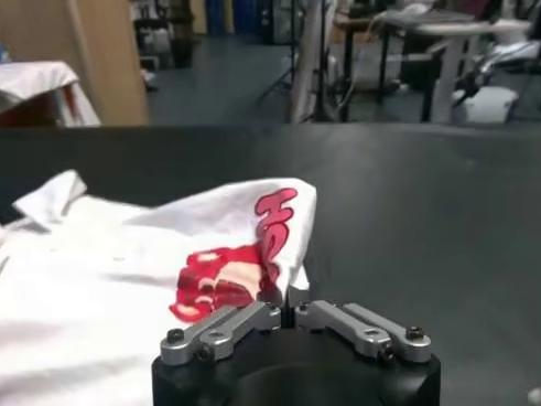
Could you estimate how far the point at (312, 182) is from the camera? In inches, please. 15.4 inches.
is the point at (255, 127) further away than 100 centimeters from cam No.
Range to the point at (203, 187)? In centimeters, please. 39.2 centimeters.
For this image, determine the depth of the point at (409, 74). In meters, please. 3.545 meters.
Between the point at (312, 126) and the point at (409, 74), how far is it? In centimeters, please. 347.2 centimeters.
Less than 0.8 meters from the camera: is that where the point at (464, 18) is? No.
